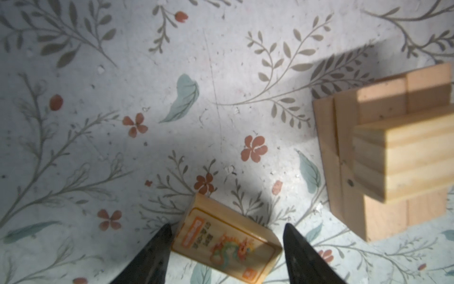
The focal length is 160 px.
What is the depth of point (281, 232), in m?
0.11
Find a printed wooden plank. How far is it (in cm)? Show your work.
Location: (228, 248)
Opposite edges: (181, 219), (274, 266)
Size in the image = √((274 - 181)² + (266 - 219)²) = 104 px
True size ≈ 5.8 cm
Depth = focal length × true size / size in the image = 160 × 5.8 / 104 = 8.9 cm
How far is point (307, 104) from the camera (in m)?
0.10
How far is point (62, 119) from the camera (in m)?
0.08
